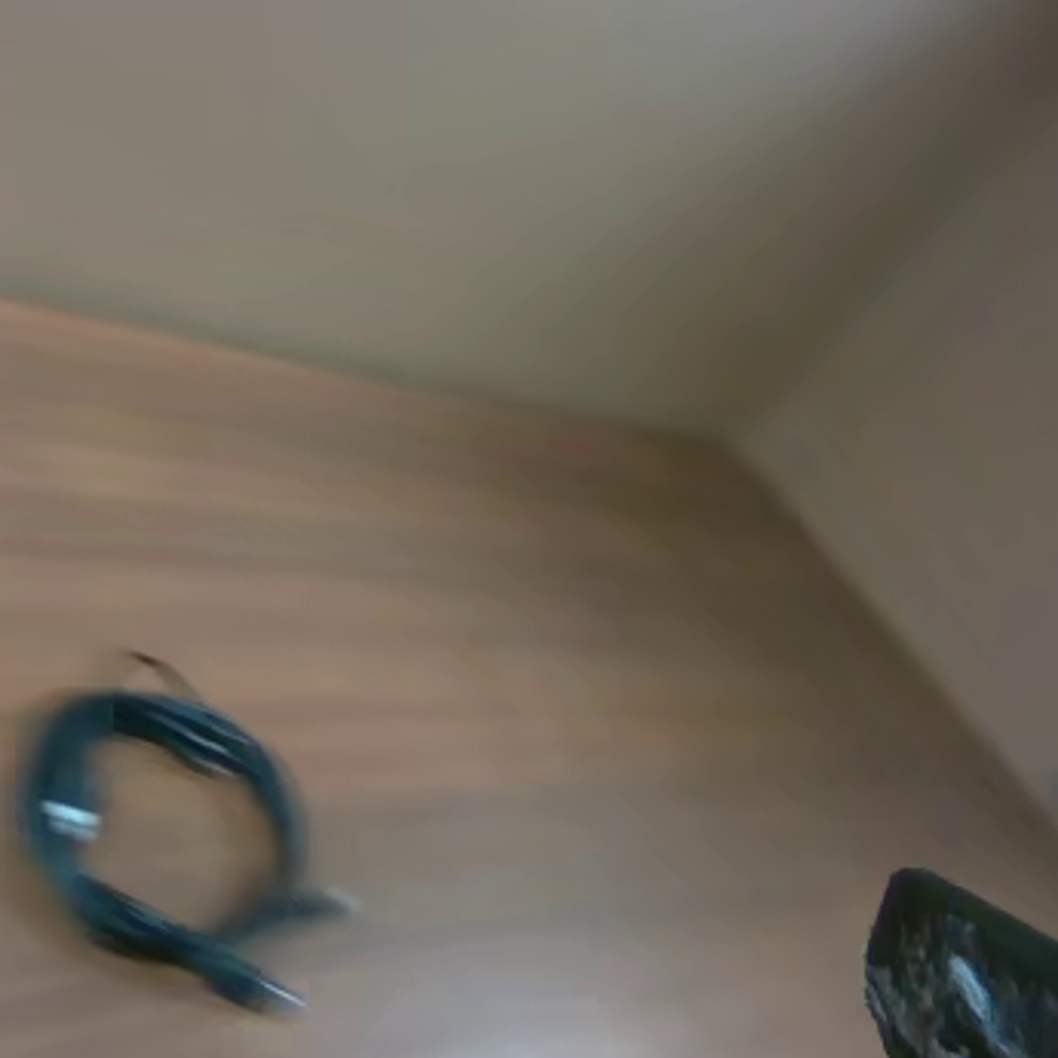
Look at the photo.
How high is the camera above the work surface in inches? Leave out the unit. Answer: 14.6
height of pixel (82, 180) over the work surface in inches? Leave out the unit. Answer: 3.4
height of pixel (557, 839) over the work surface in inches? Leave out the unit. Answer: 0.0
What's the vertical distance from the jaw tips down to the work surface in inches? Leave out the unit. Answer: 11.6
